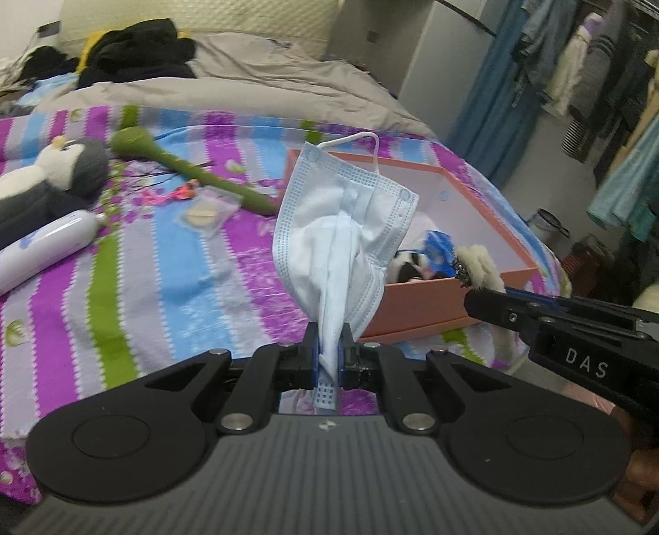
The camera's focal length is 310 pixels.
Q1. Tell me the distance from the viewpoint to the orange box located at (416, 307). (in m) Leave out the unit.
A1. 0.343

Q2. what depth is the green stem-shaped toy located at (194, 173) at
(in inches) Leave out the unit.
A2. 21.3

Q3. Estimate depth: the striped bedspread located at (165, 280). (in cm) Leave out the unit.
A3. 37.7

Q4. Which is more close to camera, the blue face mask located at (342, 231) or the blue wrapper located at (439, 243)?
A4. blue face mask

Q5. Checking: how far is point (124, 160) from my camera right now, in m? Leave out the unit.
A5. 0.541

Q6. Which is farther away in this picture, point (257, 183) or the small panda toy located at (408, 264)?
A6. point (257, 183)

